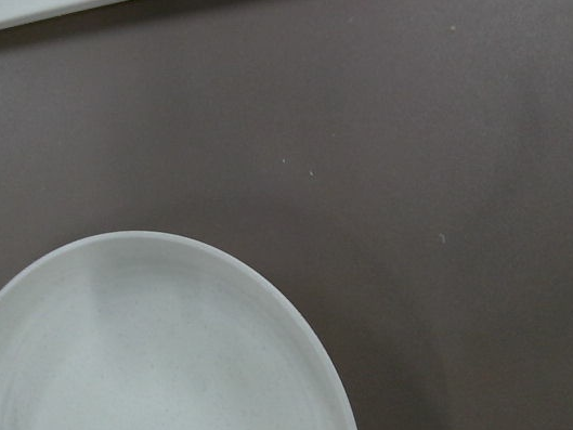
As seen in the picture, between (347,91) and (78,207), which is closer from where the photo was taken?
(347,91)

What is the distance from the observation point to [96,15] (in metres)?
0.276

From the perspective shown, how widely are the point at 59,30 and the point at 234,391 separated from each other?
21.9 centimetres

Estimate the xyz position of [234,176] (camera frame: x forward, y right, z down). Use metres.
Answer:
(0.237, -0.025, -0.018)

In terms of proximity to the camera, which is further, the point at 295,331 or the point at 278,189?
the point at 278,189

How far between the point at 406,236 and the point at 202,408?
0.116m

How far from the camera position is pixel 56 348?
0.786ft

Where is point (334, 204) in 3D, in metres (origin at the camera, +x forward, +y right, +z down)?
(0.222, 0.021, -0.005)

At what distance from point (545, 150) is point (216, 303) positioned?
0.495 feet

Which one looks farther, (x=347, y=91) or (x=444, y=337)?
(x=347, y=91)

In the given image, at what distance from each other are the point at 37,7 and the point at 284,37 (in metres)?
0.149

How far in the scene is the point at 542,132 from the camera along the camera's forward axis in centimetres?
20.5

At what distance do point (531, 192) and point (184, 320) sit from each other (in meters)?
0.157

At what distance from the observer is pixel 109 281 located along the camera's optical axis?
0.232m

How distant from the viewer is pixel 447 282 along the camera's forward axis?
0.205m

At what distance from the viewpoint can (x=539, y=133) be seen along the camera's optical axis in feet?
0.674

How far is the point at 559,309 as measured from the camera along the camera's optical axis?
0.632 ft

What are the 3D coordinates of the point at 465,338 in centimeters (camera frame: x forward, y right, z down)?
(19.9, 7.1, 4.9)

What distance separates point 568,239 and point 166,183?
0.177 meters

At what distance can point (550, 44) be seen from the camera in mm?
211

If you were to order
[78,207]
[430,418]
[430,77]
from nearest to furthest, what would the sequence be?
[430,418]
[430,77]
[78,207]

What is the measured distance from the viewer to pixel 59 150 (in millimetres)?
267

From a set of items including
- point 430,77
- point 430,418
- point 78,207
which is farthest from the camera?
point 78,207
